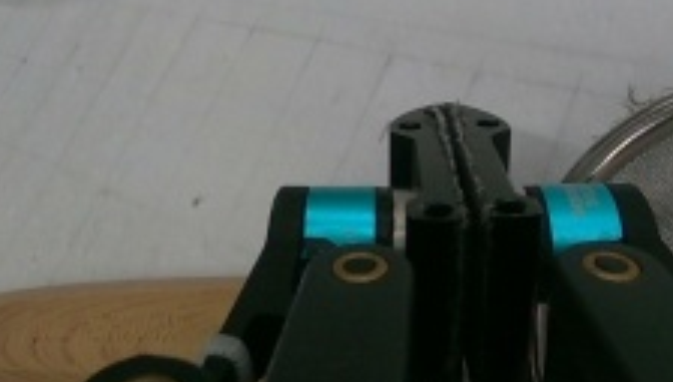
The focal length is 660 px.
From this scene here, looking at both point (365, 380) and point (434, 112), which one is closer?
point (365, 380)

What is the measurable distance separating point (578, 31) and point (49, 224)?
0.414ft

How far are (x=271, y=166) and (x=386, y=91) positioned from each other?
28 millimetres

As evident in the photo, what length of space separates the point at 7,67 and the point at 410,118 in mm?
145

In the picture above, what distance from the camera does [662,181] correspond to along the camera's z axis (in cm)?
8.7

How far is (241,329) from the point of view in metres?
0.07

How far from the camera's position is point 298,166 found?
0.434ft

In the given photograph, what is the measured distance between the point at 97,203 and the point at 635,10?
122mm

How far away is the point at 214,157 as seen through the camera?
0.471 feet

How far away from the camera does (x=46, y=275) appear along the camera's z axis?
0.505 feet

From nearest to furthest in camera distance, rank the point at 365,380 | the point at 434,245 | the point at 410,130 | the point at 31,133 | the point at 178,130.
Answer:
1. the point at 365,380
2. the point at 434,245
3. the point at 410,130
4. the point at 178,130
5. the point at 31,133

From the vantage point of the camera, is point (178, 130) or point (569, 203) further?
point (178, 130)

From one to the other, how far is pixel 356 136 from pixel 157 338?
0.05m

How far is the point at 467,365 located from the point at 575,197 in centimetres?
2.5

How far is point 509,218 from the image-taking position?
73 millimetres

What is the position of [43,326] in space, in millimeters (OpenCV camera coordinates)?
(-50, 23, 116)

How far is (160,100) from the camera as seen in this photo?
0.519 ft

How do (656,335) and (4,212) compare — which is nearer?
(656,335)

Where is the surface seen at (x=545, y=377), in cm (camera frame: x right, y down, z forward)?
(2.4, 2.1, 7.5)

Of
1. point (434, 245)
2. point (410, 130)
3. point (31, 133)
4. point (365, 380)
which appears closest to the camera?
point (365, 380)

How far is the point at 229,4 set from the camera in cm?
16.0

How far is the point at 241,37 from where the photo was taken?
0.504 feet

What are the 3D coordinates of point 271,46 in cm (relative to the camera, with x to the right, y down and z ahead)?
(-1.5, -3.3, 14.8)
